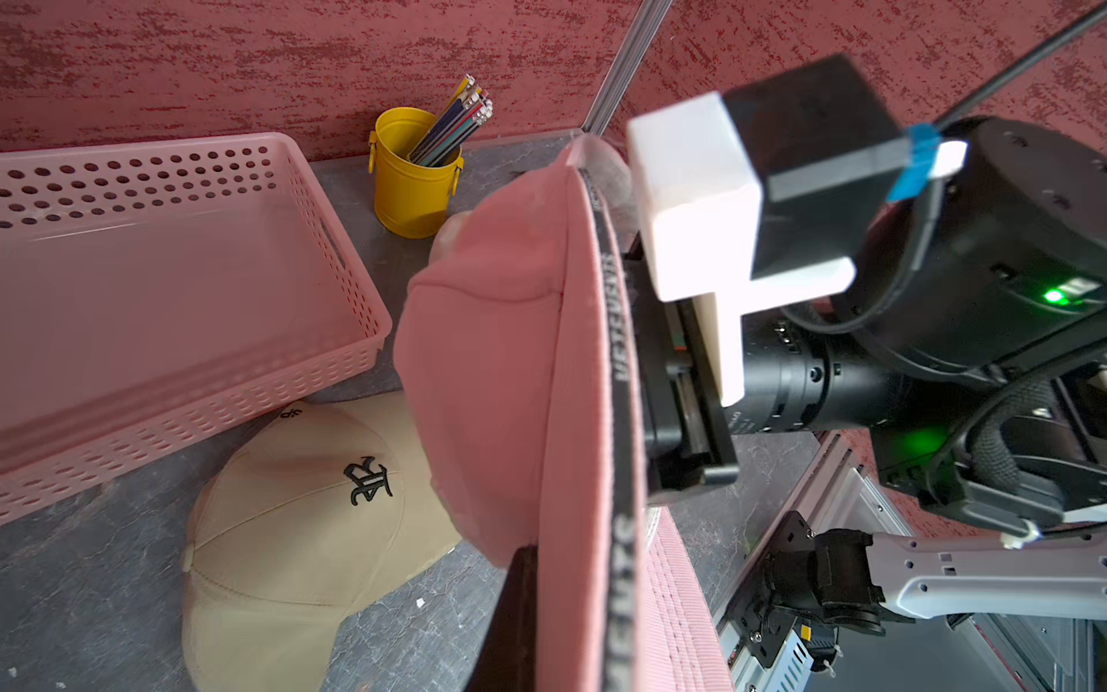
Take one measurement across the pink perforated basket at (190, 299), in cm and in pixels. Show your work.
Real size ≈ 26.6 cm
Edges: (173, 140), (197, 441)
Size in pixels = √((197 - 173)² + (441 - 140)²) = 302 px
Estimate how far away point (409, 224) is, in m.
0.51
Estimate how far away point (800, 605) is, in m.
0.45
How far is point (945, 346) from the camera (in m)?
0.13
